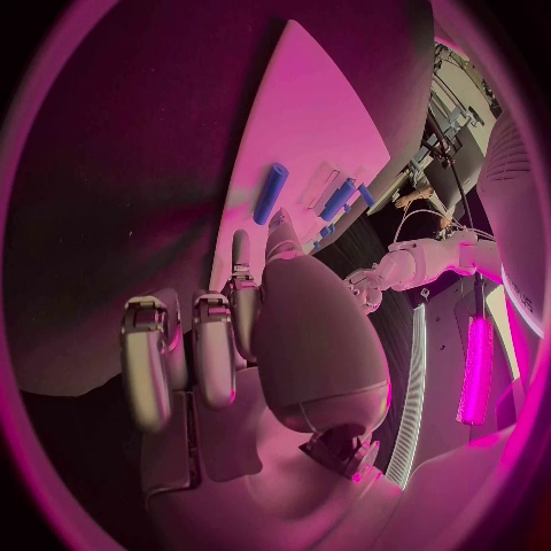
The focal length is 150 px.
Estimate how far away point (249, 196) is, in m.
0.126
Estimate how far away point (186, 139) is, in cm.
6.3
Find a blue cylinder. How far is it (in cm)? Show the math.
Location: (278, 175)
Opposite edges: (257, 222), (282, 165)
Span in pixels = sqrt((282 - 257)^2 + (222 - 165)^2) = 62 px
True span ≈ 4.7 cm
Depth = focal length * true span / span in pixels = 150 * 4.7 / 62 = 11.4 cm
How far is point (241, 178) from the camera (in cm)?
10.5
